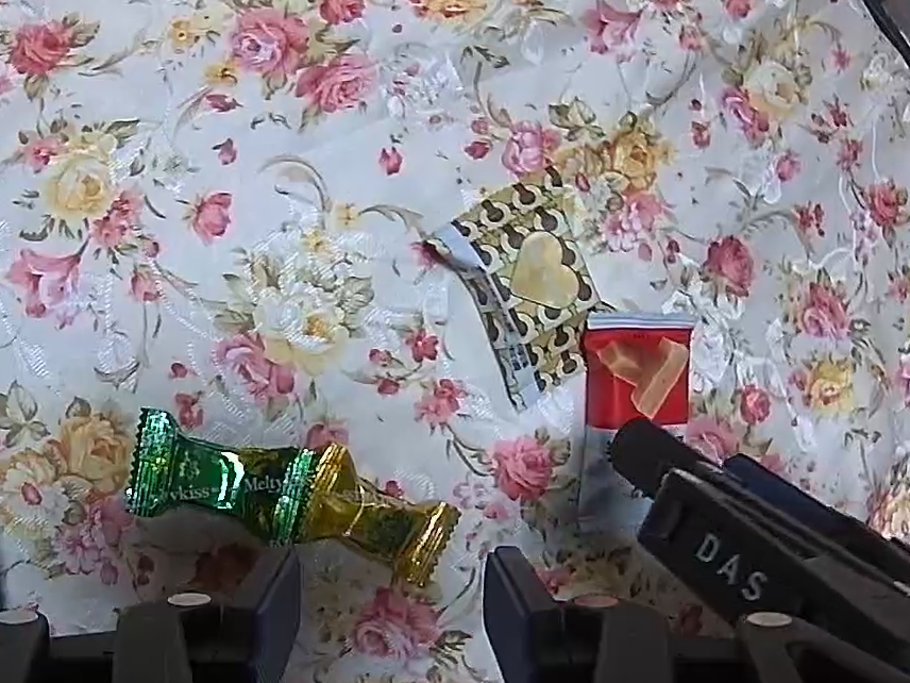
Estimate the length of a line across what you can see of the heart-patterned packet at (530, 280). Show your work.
Real span ≈ 6.9 cm
Endpoints: (487, 197), (578, 370)
Span in the image = √((578 - 487)² + (370 - 197)²) = 195 px
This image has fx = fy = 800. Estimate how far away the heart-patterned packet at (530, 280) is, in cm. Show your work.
Distance from the camera = focal length × real span / span in the image = 800 × 6.9 / 195 = 28.3 cm
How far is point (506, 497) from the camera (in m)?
0.273
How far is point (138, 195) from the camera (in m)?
0.253
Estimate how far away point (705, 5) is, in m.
0.290
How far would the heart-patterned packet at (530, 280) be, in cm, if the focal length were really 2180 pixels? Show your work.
Distance from the camera = focal length × real span / span in the image = 2180 × 6.9 / 195 = 77.1 cm
